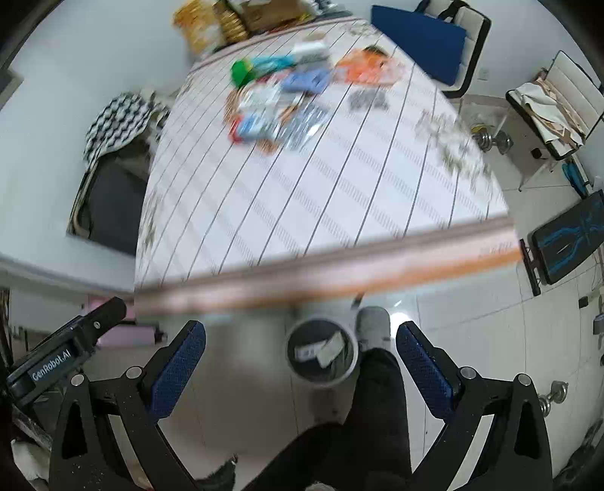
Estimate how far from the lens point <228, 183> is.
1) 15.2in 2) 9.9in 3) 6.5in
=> 1)
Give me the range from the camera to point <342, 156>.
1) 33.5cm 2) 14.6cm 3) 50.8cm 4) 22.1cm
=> 1)
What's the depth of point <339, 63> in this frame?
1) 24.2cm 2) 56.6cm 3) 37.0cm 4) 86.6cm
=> 3)
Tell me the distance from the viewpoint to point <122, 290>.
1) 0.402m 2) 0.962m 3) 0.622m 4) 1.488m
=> 2)
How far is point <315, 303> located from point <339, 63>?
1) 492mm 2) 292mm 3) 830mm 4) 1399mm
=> 1)
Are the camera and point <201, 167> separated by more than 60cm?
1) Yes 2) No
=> 2)
